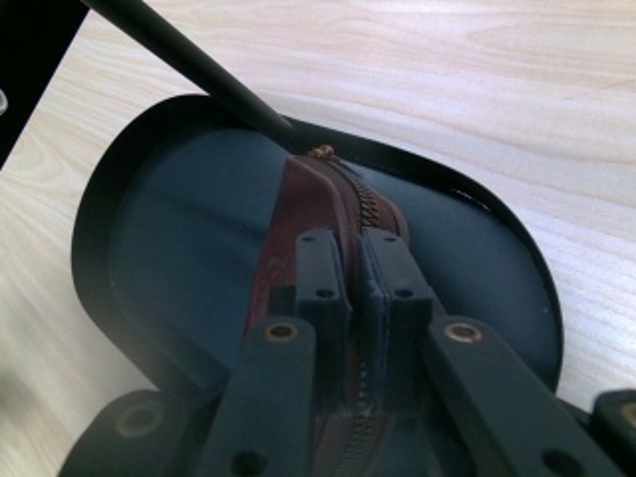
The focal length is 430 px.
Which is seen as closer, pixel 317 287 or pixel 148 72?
pixel 317 287

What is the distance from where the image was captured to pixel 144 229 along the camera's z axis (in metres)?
0.297

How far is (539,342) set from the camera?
0.165m

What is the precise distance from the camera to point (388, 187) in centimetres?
21.4

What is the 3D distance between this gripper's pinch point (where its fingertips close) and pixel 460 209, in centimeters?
10.0

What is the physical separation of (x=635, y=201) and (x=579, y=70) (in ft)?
0.211

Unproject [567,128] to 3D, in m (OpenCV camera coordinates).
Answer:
(0.106, -0.047, 0.186)

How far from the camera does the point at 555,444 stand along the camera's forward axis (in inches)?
1.96

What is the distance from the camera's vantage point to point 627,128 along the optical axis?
6.88 inches

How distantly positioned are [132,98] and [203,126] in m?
0.106

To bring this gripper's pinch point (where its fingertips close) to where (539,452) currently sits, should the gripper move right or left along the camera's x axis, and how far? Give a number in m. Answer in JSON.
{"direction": "right", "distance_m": 0.019}

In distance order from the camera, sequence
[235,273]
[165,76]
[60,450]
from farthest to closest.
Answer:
[165,76] → [60,450] → [235,273]

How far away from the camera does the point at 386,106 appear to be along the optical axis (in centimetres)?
23.3

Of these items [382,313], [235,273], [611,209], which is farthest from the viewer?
[235,273]

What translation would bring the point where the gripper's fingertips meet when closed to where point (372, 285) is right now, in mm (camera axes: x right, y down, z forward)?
(5, 3, -26)

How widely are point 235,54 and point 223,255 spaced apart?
15.2cm

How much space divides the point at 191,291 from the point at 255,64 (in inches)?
6.25

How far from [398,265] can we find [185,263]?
20.3 cm

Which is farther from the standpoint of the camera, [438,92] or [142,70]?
[142,70]

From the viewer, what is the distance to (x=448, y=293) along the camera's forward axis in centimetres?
18.5

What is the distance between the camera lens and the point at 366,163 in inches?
8.71

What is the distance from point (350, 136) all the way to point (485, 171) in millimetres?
63

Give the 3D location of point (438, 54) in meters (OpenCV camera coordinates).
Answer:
(0.063, -0.096, 0.227)

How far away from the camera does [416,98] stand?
0.225 m

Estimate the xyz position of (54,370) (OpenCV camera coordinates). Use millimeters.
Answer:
(-187, 94, 301)

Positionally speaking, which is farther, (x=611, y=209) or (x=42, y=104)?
(x=42, y=104)

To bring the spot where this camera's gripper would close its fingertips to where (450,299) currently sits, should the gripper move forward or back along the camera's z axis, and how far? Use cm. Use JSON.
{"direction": "forward", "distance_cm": 7.2}
